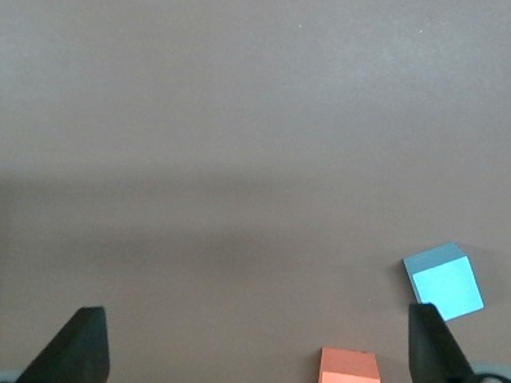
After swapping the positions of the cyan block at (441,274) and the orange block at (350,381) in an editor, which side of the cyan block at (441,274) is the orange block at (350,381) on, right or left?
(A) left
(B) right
B
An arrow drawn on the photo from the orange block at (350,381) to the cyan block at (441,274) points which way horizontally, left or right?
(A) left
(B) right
B
